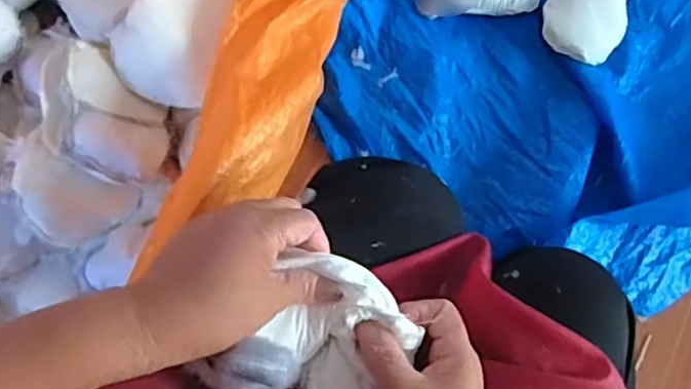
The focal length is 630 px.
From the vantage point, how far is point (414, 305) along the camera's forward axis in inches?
16.61

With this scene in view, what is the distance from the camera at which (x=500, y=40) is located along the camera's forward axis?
886mm

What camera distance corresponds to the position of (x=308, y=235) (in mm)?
405

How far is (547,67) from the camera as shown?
2.840ft

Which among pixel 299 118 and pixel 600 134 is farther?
pixel 600 134

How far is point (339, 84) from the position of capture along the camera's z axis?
34.15 inches

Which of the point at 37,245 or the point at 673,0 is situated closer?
the point at 37,245

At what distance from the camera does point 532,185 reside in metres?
0.810

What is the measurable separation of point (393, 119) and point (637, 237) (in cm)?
35.3

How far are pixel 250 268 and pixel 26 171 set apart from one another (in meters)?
0.453

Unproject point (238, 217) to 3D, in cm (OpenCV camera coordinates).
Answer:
(-6.2, 1.3, 38.6)

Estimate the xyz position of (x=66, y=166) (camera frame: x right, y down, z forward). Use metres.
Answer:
(-0.304, -0.033, 0.728)

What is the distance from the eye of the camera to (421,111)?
2.806 feet

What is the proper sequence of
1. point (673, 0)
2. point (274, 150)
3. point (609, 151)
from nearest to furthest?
point (274, 150) → point (609, 151) → point (673, 0)

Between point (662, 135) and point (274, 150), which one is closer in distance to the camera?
point (274, 150)

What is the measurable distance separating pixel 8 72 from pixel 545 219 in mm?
675

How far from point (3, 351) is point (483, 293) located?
292 millimetres

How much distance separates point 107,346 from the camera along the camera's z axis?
1.118 feet

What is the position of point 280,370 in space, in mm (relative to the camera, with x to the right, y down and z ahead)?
(-36, 100, 375)

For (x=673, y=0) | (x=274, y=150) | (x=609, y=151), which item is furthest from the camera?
(x=673, y=0)

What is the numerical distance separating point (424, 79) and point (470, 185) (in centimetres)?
16.2

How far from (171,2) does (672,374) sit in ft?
2.535

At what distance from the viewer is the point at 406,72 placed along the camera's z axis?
34.54 inches
